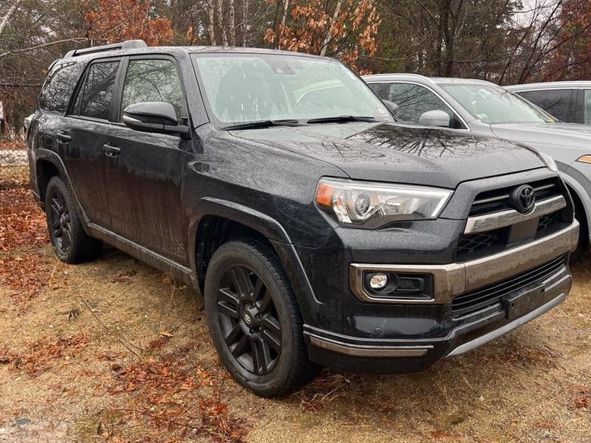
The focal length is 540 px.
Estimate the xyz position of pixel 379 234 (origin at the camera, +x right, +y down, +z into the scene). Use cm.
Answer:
(36, 5, 231)

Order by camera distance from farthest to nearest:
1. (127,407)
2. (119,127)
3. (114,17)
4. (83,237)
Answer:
(114,17), (83,237), (119,127), (127,407)

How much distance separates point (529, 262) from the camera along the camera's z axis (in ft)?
8.68

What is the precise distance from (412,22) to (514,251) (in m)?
11.1

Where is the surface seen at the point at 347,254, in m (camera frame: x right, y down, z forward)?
(0.22, 0.14, 2.29)

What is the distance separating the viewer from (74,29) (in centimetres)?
1020

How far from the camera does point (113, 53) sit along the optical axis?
4311 millimetres

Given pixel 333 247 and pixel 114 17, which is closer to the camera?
pixel 333 247

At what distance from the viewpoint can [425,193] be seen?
2.35m

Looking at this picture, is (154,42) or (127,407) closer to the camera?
(127,407)

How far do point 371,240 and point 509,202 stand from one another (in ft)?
2.50

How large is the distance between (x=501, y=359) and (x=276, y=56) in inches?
99.5

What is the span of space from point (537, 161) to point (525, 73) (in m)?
9.84

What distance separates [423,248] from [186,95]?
72.0 inches

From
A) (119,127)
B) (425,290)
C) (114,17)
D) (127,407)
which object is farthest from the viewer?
(114,17)

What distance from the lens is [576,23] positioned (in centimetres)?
1176

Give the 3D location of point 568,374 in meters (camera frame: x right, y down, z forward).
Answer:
(1.58, 0.89, 3.08)

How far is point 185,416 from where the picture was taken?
107 inches

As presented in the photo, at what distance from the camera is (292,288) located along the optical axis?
2.53m

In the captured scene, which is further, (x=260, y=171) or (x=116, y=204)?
(x=116, y=204)

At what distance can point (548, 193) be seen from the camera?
2.90 m

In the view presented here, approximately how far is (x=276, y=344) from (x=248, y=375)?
346mm

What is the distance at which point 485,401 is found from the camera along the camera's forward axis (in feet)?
9.22
